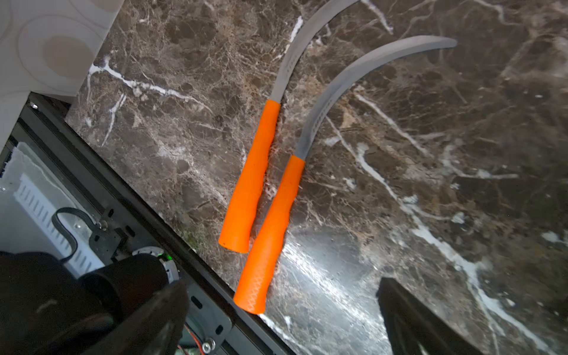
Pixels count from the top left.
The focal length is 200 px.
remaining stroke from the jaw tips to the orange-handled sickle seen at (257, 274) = 6.6 cm
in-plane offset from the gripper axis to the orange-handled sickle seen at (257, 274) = 2.5 cm left; 7.2 cm down
